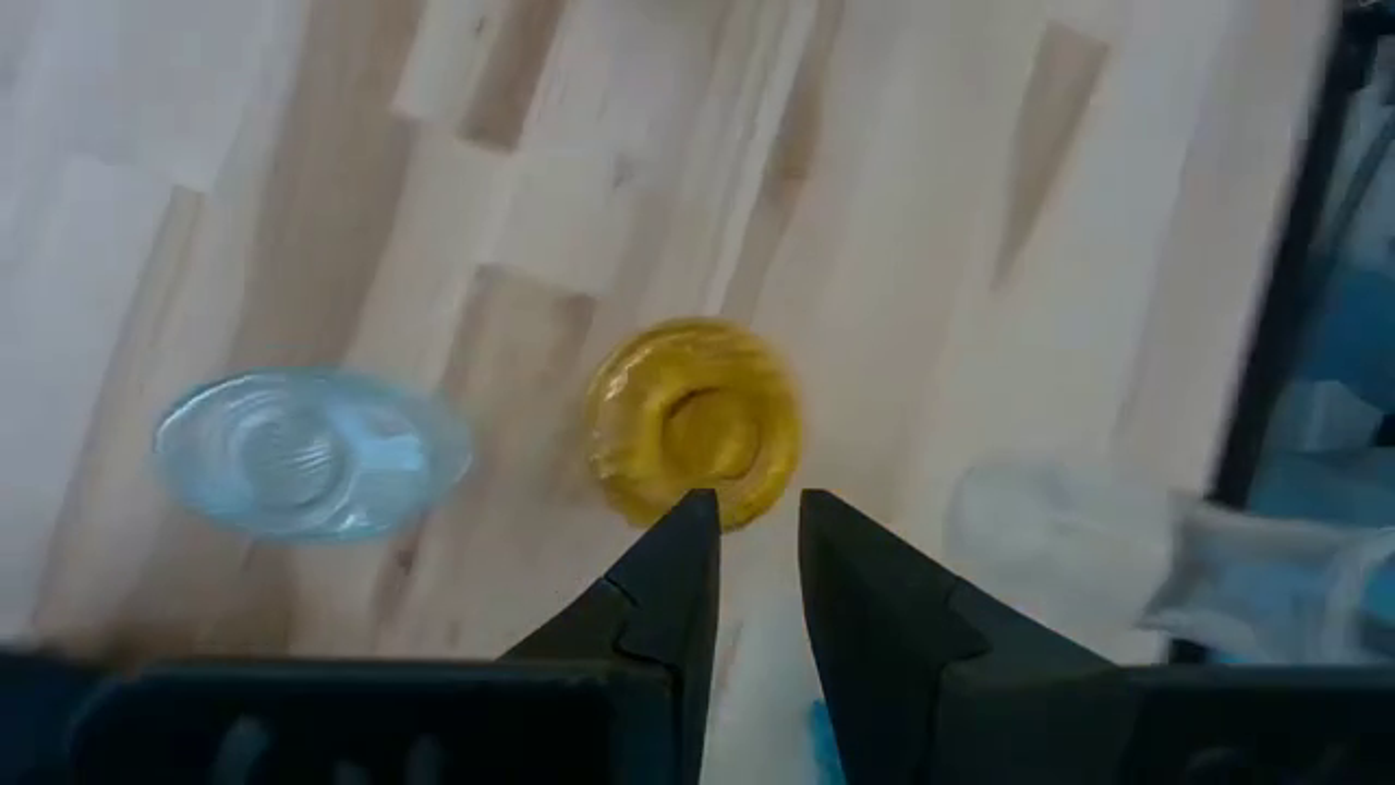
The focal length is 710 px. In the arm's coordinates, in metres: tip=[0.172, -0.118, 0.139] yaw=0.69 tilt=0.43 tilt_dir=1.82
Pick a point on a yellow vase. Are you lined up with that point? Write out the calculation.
Yellow vase: pixel (689, 395)
Spot straight below the gripper: (652, 465)
Offset right in the picture ≈ -0.001 m
Offset up in the picture ≈ 0.022 m
Picture right, in the arm's axes = (cos(yaw), sin(yaw)) = (cos(0.69), sin(0.69)) = (0.771, 0.637)
Picture up, in the arm's axes = (-sin(yaw), cos(yaw)) = (-0.637, 0.771)
Move = offset right × picture right + offset up × picture up = -0.001 × (0.771, 0.637) + 0.022 × (-0.637, 0.771) = (-0.015, 0.016) m
Goal = tip + move = (0.172, -0.118) + (-0.015, 0.016) = (0.157, -0.102) m
Length of the move = √((-0.015)² + 0.016²) = 0.022 m
Lined up (within 0.02 m)? 0.022 ≥ 0.02, so no
